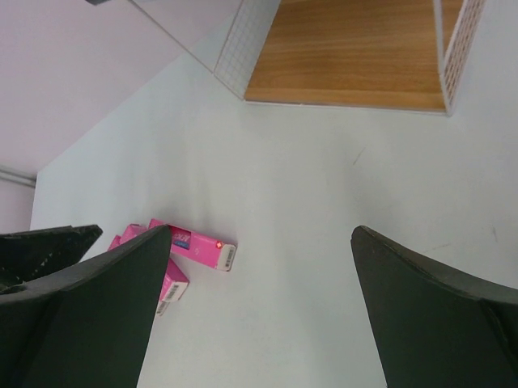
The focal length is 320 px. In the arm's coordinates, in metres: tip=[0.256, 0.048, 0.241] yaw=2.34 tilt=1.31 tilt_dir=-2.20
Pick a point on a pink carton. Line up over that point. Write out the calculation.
Pink carton: pixel (197, 246)
Spot straight below the gripper: (385, 277)
Offset right in the picture ≈ -0.234 m
Offset up in the picture ≈ 0.055 m
Picture right, in the arm's axes = (cos(yaw), sin(yaw)) = (cos(2.34), sin(2.34)) = (-0.696, 0.718)
Picture up, in the arm's axes = (-sin(yaw), cos(yaw)) = (-0.718, -0.696)
Move = offset right × picture right + offset up × picture up = -0.234 × (-0.696, 0.718) + 0.055 × (-0.718, -0.696) = (0.123, -0.206) m
Target = tip + move = (0.256, 0.048) + (0.123, -0.206) = (0.379, -0.158) m
Length of the move = √(0.123² + (-0.206)²) = 0.240 m
Lined up before the move (within 0.02 m)? 0.240 ≥ 0.02, so no
